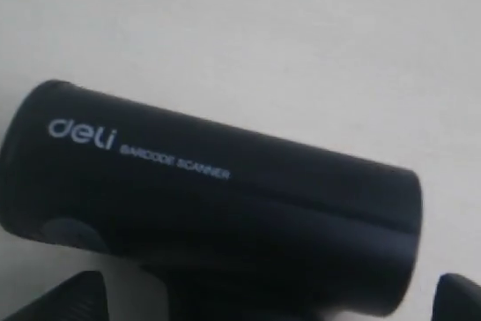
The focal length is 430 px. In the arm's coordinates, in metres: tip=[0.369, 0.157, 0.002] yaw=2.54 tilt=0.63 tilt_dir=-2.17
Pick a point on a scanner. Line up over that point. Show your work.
Scanner: pixel (210, 201)
Spot straight below the gripper: (267, 298)
Offset right in the image ≈ -0.014 m
Offset up in the image ≈ 0.018 m
Image right, in the arm's axes = (cos(yaw), sin(yaw)) = (cos(2.54), sin(2.54)) = (-0.824, 0.566)
Image up, in the arm's axes = (-sin(yaw), cos(yaw)) = (-0.566, -0.824)
Move = offset right * image right + offset up * image up = -0.014 * (-0.824, 0.566) + 0.018 * (-0.566, -0.824) = (0.001, -0.023) m
Target = tip + move = (0.369, 0.157) + (0.001, -0.023) = (0.370, 0.134) m
Distance to move = sqrt(0.001^2 + (-0.023)^2) = 0.023 m
Lined up to begin with (within 0.02 m)? 0.023 >= 0.02, so no
